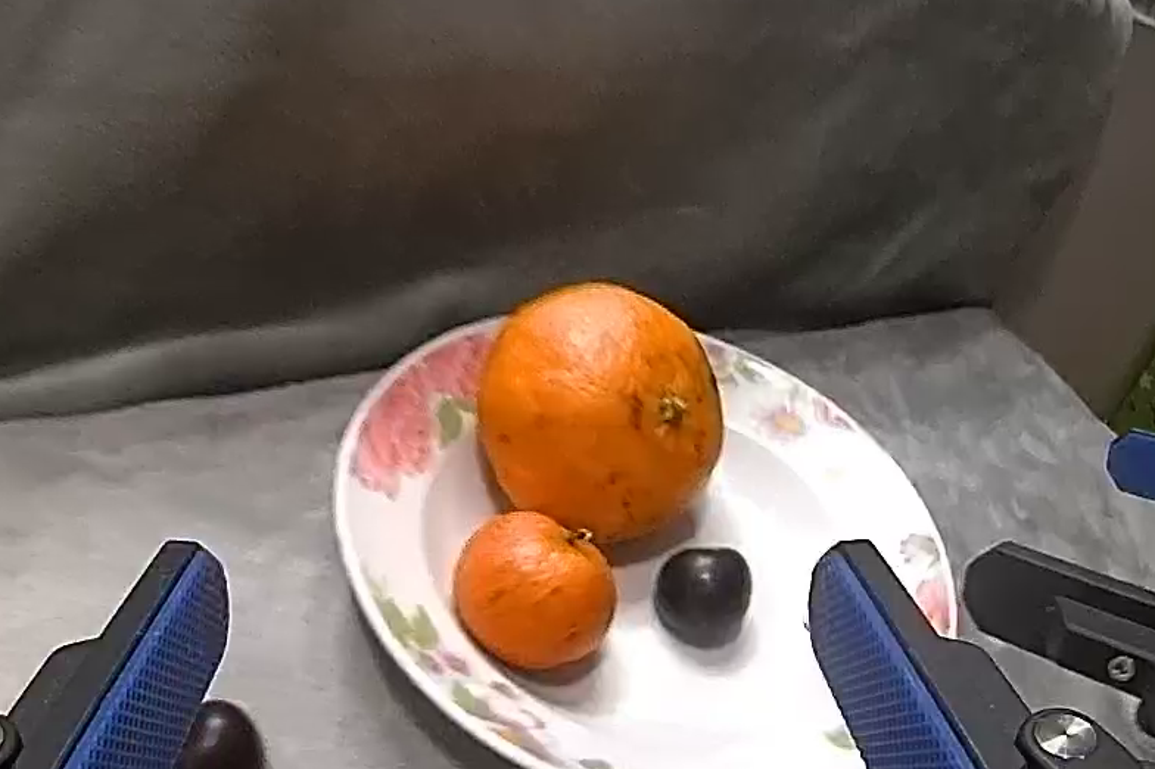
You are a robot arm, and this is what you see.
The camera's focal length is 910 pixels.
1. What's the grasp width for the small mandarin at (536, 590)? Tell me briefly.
Probably around 1.6 in.
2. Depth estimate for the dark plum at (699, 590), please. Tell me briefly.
Its depth is about 9.3 in.
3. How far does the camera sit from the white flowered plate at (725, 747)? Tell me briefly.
Roughly 8.0 in from the viewpoint.
